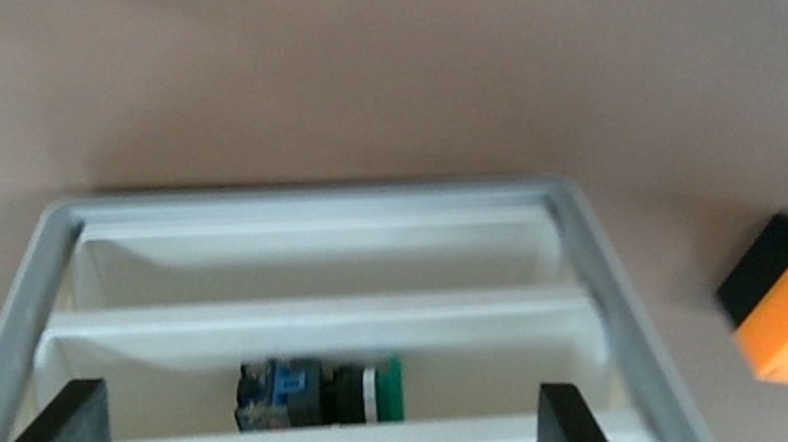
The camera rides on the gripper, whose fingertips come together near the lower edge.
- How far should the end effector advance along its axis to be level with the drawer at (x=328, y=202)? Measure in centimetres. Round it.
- ~23 centimetres
